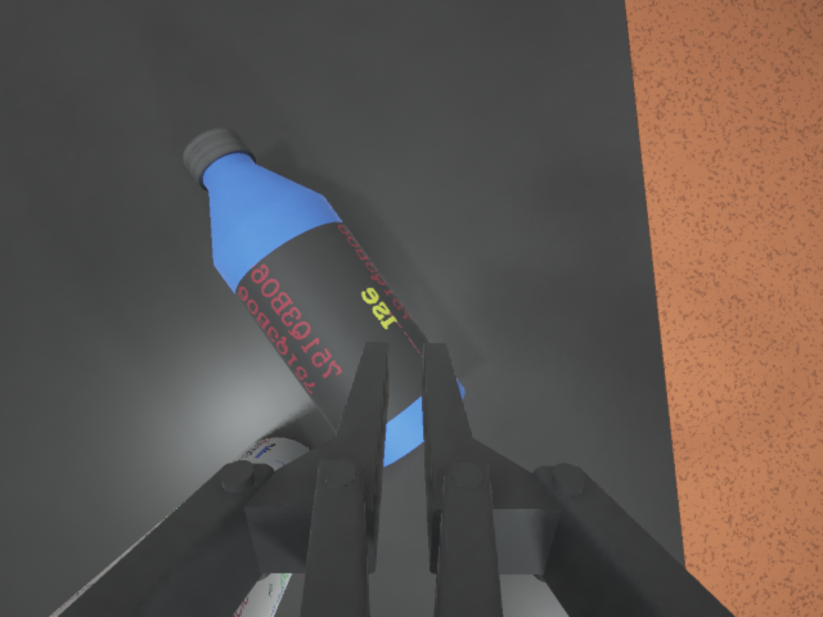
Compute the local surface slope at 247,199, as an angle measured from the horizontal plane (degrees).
Approximately 29°.

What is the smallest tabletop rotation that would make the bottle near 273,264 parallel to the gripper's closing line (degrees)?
Approximately 53°.

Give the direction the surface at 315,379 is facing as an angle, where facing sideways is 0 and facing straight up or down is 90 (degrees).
Approximately 52°.

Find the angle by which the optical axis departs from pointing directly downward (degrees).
Approximately 2°.

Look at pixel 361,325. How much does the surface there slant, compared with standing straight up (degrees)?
Approximately 69°.

